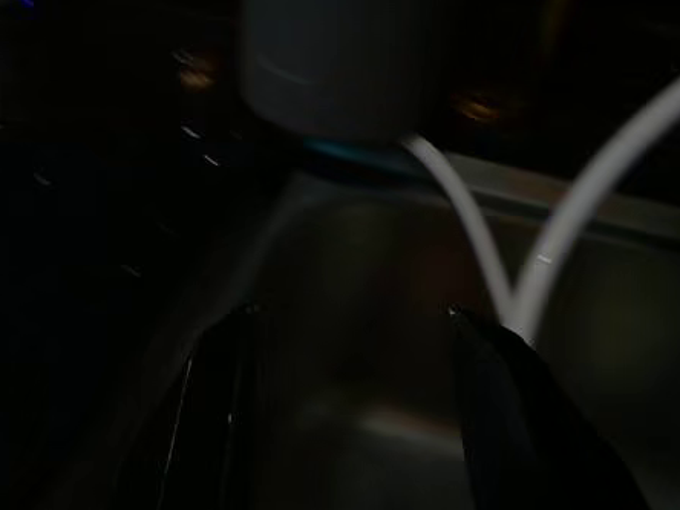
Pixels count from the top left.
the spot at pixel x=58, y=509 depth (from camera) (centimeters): 16.3
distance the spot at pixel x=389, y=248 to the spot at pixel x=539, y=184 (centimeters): 8.9
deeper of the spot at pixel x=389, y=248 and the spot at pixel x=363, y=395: spot at pixel x=363, y=395
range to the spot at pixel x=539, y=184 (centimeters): 34.3
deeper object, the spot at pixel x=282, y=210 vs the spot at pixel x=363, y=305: spot at pixel x=363, y=305
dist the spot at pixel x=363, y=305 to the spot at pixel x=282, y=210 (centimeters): 8.6
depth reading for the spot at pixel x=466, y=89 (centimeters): 36.1
